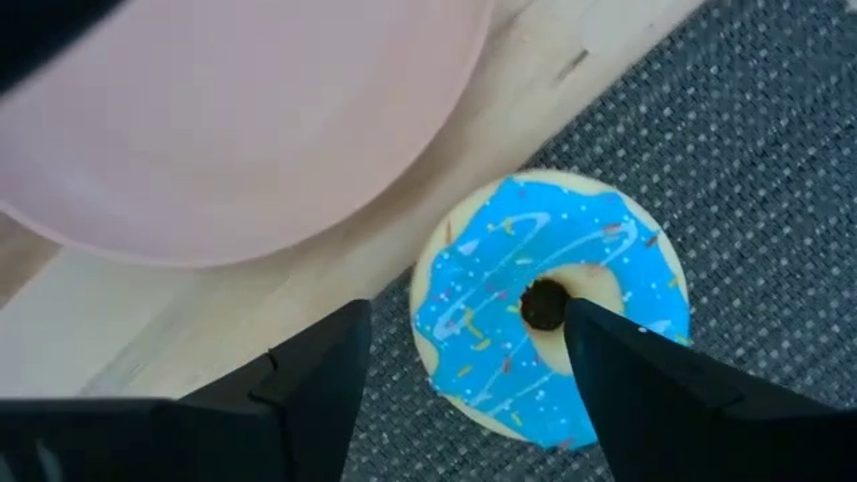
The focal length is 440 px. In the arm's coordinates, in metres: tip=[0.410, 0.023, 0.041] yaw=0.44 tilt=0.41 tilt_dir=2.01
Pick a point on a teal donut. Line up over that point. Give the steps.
Teal donut: pixel (549, 319)
Going straight down, the gripper lands at: (467, 315)
Error right in the picture ≈ 0.024 m
Error up in the picture ≈ -0.001 m
Picture right, in the arm's axes = (cos(yaw), sin(yaw)) = (cos(0.44), sin(0.44)) = (0.905, 0.426)
Picture up, in the arm's axes = (-sin(yaw), cos(yaw)) = (-0.426, 0.905)
Move = error right * picture right + error up * picture up = 0.024 * (0.905, 0.426) + (-0.001) * (-0.426, 0.905) = (0.022, 0.009) m
Goal = tip + move = (0.410, 0.023) + (0.022, 0.009) = (0.432, 0.032) m
Distance to move = sqrt(0.022^2 + 0.009^2) = 0.024 m
Lined up already (within 0.02 m)? 0.024 >= 0.02, so no
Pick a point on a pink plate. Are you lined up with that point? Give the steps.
Pink plate: pixel (241, 121)
Going straight down, the gripper lands at: (467, 315)
Error right in the picture ≈ -0.075 m
Error up in the picture ≈ 0.065 m
Picture right, in the arm's axes = (cos(yaw), sin(yaw)) = (cos(0.44), sin(0.44)) = (0.905, 0.426)
Picture up, in the arm's axes = (-sin(yaw), cos(yaw)) = (-0.426, 0.905)
Move = error right * picture right + error up * picture up = -0.075 * (0.905, 0.426) + 0.065 * (-0.426, 0.905) = (-0.096, 0.027) m
Goal = tip + move = (0.410, 0.023) + (-0.096, 0.027) = (0.314, 0.050) m
Distance to move = sqrt((-0.096)^2 + 0.027^2) = 0.100 m
Lined up (within 0.02 m)? 0.100 >= 0.02, so no
